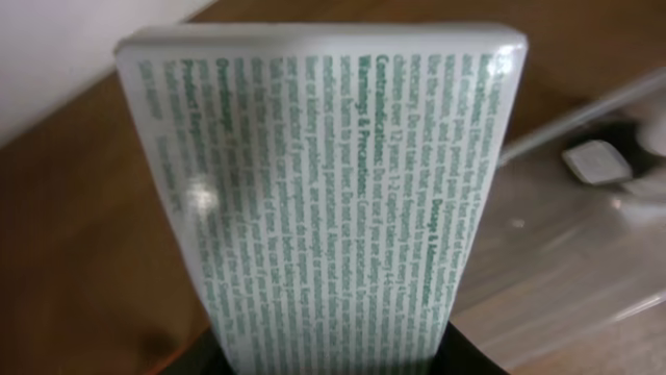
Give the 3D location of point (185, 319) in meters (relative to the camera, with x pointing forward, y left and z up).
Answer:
(0.362, 0.160, -0.141)

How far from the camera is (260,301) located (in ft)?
0.202

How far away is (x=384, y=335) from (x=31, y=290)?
0.493 metres

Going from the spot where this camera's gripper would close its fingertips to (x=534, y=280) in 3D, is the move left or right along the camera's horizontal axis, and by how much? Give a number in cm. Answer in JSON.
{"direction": "right", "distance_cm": 19.3}

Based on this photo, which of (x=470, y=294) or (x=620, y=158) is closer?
(x=620, y=158)

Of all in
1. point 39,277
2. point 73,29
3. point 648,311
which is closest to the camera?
point 648,311

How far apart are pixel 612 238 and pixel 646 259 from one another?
0.034 metres

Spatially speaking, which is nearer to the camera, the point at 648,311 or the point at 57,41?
the point at 648,311

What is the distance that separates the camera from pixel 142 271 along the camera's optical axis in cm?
37.4

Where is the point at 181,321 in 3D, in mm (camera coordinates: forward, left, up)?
(363, 165, -143)

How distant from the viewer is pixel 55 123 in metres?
0.404

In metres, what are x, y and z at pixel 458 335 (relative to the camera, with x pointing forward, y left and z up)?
(0.067, -0.025, -0.029)

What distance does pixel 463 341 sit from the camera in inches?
2.53

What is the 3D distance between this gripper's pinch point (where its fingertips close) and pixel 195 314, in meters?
0.321

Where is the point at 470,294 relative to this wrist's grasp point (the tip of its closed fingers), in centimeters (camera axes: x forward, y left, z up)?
(23.2, -13.4, -6.9)

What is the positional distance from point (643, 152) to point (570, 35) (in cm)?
15.6

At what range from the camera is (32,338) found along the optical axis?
15.08 inches

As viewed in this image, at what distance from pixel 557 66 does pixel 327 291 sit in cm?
38.4

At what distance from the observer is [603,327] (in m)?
0.311

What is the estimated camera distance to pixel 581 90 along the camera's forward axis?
13.07 inches

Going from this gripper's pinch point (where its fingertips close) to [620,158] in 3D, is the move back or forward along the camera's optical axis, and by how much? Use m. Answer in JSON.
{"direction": "forward", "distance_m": 0.169}

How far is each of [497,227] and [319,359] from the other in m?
0.308

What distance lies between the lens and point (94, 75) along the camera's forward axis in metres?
0.404

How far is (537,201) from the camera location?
327 millimetres

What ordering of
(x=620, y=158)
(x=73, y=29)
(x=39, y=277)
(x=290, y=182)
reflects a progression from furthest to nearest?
(x=39, y=277)
(x=73, y=29)
(x=620, y=158)
(x=290, y=182)

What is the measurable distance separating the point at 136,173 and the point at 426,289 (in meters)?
0.406

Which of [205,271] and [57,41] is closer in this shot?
[205,271]
